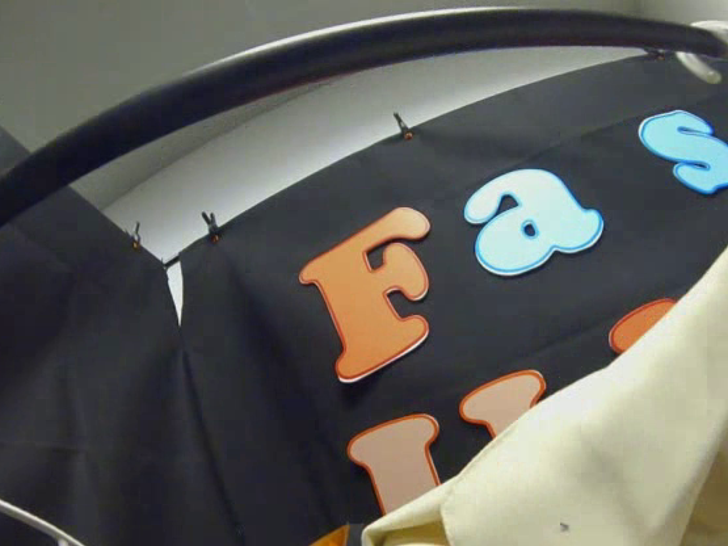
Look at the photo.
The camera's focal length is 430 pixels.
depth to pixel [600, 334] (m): 0.53
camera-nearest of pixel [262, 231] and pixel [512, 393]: pixel [512, 393]
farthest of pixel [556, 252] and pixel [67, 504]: pixel [556, 252]
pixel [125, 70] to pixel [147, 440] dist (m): 1.48
